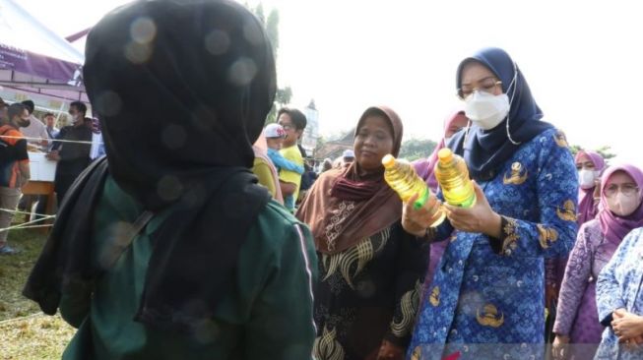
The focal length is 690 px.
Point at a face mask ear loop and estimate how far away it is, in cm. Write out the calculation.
Pixel: (511, 100)
Endpoints: (511, 143), (514, 62)
Apparent size = √((514 - 511)² + (143 - 62)²) = 81 px
True size ≈ 24.6 cm
Distance from the camera = focal length × true size / apparent size = 690 × 24.6 / 81 = 209.6 cm
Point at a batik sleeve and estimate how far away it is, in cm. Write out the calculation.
Pixel: (408, 285)
Endpoints: (400, 346), (414, 236)
Apparent size = √((414 - 400)² + (346 - 236)²) = 111 px
True size ≈ 36.1 cm
Distance from the camera = focal length × true size / apparent size = 690 × 36.1 / 111 = 224.4 cm
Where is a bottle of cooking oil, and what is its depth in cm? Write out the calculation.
Pixel: (408, 183)
Endpoints: (383, 157), (442, 220)
Apparent size = √((442 - 383)² + (220 - 157)²) = 86 px
True size ≈ 24.0 cm
Distance from the camera = focal length × true size / apparent size = 690 × 24.0 / 86 = 192.6 cm
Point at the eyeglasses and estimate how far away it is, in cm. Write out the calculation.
Pixel: (482, 87)
Endpoints: (458, 93), (500, 81)
Apparent size = √((500 - 458)² + (93 - 81)²) = 44 px
True size ≈ 13.3 cm
Distance from the camera = focal length × true size / apparent size = 690 × 13.3 / 44 = 208.6 cm
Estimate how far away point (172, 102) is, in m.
1.25
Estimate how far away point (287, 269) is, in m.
1.26
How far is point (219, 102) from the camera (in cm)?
127.5
